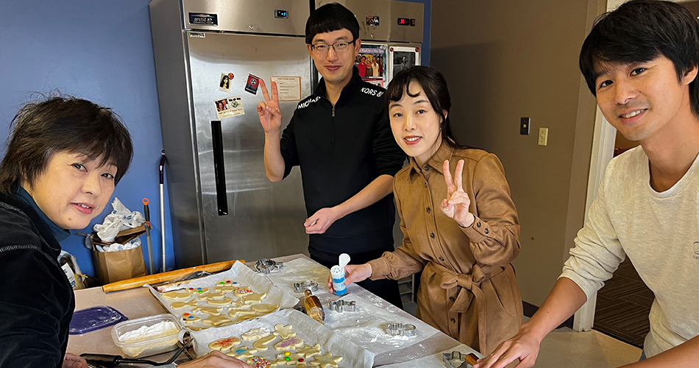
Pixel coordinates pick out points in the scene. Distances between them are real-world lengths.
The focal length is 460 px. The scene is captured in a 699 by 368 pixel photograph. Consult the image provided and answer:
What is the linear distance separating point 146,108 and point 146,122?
89 millimetres

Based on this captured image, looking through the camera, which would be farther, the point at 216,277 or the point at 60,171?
the point at 216,277

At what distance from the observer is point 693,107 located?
977 mm

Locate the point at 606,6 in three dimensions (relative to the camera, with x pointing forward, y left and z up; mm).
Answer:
(2561, -1430, 988)

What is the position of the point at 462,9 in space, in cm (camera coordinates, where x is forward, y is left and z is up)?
(348, -85, 132)

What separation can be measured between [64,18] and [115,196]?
1.07 meters

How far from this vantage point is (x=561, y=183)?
2918 mm

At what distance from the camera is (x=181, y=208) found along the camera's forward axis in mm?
2859

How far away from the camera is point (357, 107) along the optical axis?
6.31 feet

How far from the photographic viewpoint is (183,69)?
8.17 feet

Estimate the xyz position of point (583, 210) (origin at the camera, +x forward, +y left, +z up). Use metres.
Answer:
(2.84, -1.44, -0.17)

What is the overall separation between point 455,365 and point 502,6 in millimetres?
2763

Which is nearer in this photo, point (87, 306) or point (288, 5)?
point (87, 306)

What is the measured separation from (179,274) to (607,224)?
1.41 m

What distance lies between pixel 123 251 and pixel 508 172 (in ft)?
8.42

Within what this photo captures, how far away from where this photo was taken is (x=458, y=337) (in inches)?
57.4

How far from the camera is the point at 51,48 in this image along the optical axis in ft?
8.63

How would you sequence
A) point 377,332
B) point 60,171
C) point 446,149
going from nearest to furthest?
1. point 60,171
2. point 377,332
3. point 446,149

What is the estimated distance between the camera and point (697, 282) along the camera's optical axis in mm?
987

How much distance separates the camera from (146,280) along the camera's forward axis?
1640 mm

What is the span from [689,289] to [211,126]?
2.24 meters

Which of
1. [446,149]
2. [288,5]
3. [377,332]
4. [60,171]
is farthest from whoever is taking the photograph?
[288,5]

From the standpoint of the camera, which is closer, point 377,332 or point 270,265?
point 377,332
